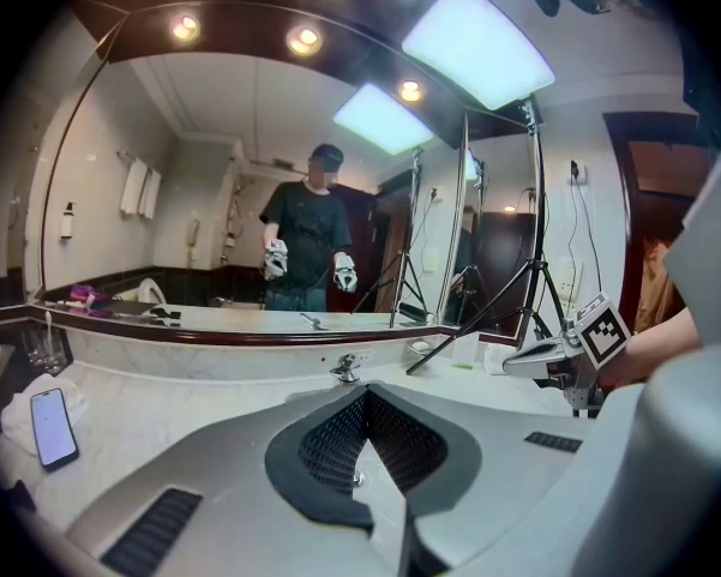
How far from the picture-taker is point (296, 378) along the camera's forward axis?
0.430 metres

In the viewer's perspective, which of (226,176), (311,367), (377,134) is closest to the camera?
(311,367)

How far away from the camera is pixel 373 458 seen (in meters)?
0.245

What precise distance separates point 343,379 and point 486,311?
412 mm

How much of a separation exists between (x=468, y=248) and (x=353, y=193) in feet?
4.978

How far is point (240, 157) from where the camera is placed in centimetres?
134.0

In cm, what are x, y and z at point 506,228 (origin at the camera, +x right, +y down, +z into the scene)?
(74.4, -31.3, 74.8)

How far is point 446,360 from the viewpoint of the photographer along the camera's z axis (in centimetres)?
65.2

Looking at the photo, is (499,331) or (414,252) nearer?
(499,331)

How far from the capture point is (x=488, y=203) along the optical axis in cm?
79.5

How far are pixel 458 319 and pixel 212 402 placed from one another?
1.056 meters

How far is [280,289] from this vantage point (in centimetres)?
100.7

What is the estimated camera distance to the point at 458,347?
615mm

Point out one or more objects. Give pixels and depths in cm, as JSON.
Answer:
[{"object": "faucet", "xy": [344, 370], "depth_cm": 36.8}]

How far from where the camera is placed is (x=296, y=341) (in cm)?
41.3

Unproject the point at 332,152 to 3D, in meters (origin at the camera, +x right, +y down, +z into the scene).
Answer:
(-0.162, -0.784, 0.903)

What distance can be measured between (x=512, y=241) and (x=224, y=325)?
1393mm
